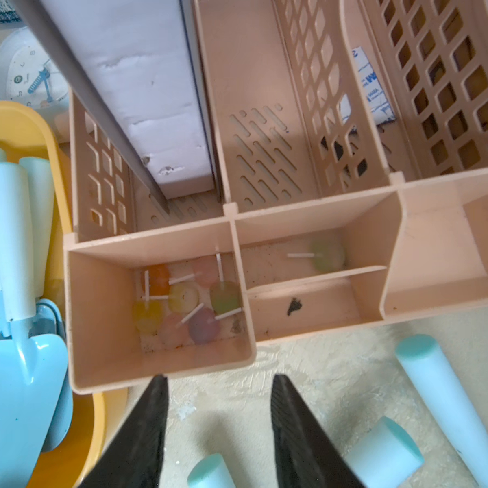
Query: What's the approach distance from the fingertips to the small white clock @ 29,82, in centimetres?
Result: 21.0 centimetres.
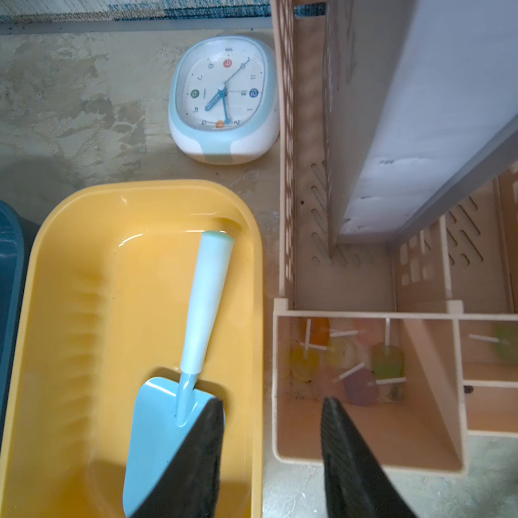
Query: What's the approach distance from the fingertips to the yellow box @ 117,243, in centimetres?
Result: 17.1 centimetres.
